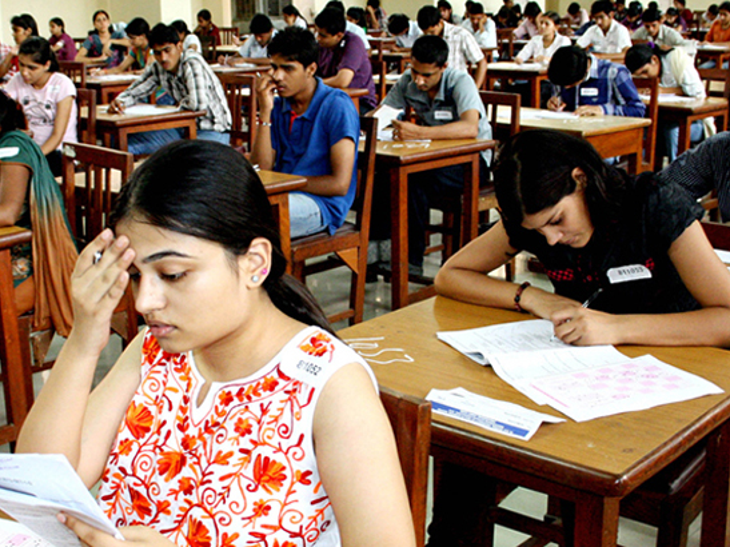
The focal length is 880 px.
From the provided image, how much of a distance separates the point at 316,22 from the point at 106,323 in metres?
5.10

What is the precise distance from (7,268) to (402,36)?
8.75 meters

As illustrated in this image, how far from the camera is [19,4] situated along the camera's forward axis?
13131mm

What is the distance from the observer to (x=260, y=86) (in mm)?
3316

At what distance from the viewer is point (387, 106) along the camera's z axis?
157 inches

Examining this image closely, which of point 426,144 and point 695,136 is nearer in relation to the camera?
point 426,144

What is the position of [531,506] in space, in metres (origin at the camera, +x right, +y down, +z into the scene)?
(0.40, 0.56, 2.11)

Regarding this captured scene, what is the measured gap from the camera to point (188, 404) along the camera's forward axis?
1.05 metres

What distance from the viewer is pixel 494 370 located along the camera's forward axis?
1.35 metres

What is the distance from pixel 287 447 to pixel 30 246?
5.42 ft

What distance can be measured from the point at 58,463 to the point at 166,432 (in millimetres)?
285

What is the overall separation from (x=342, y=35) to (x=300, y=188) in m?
3.29

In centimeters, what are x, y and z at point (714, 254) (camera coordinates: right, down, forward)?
(62, -3, 157)

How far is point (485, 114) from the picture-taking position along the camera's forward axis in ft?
12.4

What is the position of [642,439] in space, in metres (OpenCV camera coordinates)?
(0.35, 0.21, 1.12)

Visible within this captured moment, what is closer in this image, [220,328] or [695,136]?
[220,328]

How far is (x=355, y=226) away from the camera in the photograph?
311 centimetres

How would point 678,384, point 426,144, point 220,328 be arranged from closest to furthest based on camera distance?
1. point 220,328
2. point 678,384
3. point 426,144

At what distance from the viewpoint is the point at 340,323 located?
11.4 feet

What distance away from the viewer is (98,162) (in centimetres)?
243

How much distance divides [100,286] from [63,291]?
4.85 ft

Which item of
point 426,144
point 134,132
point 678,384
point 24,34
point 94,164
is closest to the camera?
point 678,384

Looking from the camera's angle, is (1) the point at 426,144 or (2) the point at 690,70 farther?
(2) the point at 690,70
